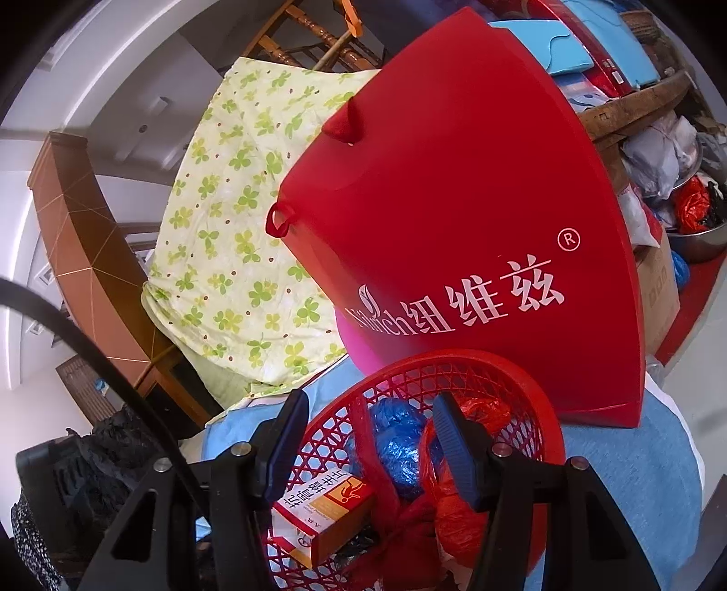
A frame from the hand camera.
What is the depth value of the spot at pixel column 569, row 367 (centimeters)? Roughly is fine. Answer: Maybe 17 cm.
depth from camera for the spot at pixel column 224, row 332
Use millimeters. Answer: Around 1070 mm.
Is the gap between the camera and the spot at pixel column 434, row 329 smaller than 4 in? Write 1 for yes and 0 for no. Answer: 0
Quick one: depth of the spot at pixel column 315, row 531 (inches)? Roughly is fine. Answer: 6 in, roughly.
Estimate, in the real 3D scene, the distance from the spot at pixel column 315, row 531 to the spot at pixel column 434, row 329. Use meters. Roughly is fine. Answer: roughly 0.18 m
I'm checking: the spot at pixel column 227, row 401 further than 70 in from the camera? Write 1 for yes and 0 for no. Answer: 0
